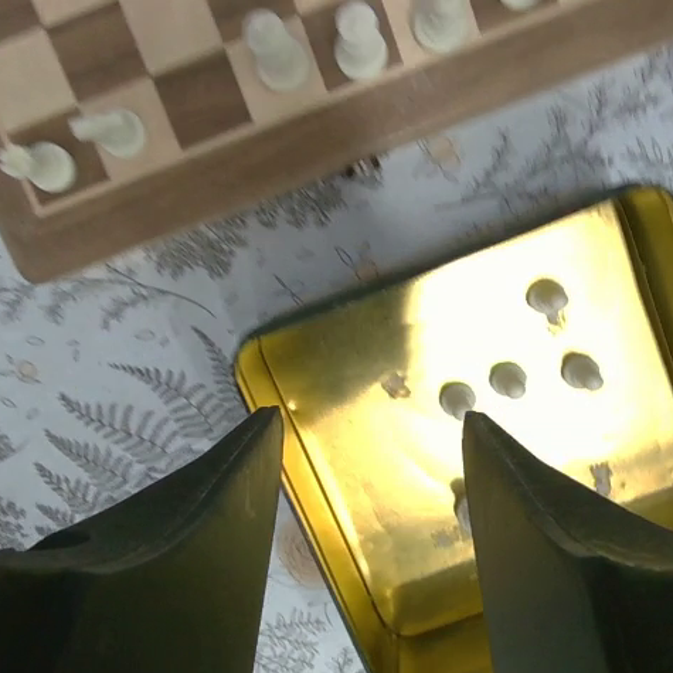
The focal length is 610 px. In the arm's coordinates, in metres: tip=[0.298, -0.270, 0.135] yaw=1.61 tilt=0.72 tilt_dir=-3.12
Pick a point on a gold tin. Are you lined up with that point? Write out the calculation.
Gold tin: at (349, 364)
Going straight down, the gripper lands at: (375, 344)
Offset right in the picture ~ -0.011 m
Offset up in the picture ~ -0.009 m
Picture right, in the arm's axes = (cos(yaw), sin(yaw)) = (cos(1.61), sin(1.61)) = (-0.039, 0.999)
Picture up, in the arm's axes = (-sin(yaw), cos(yaw)) = (-0.999, -0.039)
Move = offset right * picture right + offset up * picture up = -0.011 * (-0.039, 0.999) + (-0.009) * (-0.999, -0.039) = (0.009, -0.011) m
Target = tip + move = (0.298, -0.270) + (0.009, -0.011) = (0.307, -0.281) m
Distance to move = sqrt(0.009**2 + (-0.011)**2) = 0.014 m
Lined up (within 0.02 m)? 0.014 < 0.02, so yes
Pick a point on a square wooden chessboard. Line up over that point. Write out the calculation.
Square wooden chessboard: at (33, 63)
Going straight down, the gripper lands at: (375, 344)
Offset right in the picture ~ -0.131 m
Offset up in the picture ~ 0.113 m
Picture right, in the arm's axes = (cos(yaw), sin(yaw)) = (cos(1.61), sin(1.61)) = (-0.039, 0.999)
Picture up, in the arm's axes = (-sin(yaw), cos(yaw)) = (-0.999, -0.039)
Move = offset right * picture right + offset up * picture up = -0.131 * (-0.039, 0.999) + 0.113 * (-0.999, -0.039) = (-0.108, -0.135) m
Target = tip + move = (0.298, -0.270) + (-0.108, -0.135) = (0.190, -0.405) m
Distance to move = sqrt((-0.108)**2 + (-0.135)**2) = 0.173 m
Already lined up (within 0.02 m)? 0.173 >= 0.02, so no
